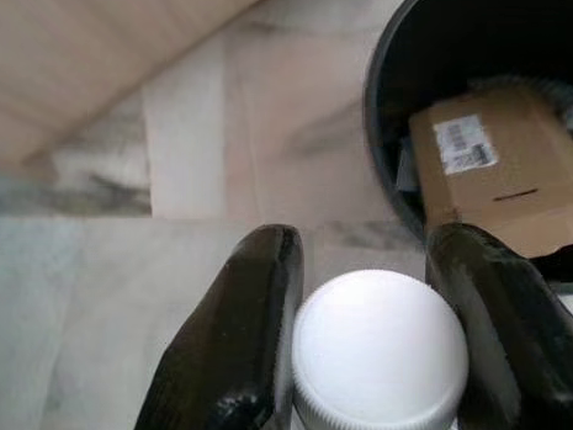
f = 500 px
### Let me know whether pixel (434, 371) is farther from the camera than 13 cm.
No.

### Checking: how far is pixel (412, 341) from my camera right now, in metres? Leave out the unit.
0.074

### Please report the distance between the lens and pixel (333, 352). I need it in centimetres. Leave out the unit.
7.4

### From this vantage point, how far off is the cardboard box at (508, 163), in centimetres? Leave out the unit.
47.2

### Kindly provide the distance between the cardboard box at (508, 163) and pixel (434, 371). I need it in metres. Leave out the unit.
0.453

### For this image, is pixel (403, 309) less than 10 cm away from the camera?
Yes.

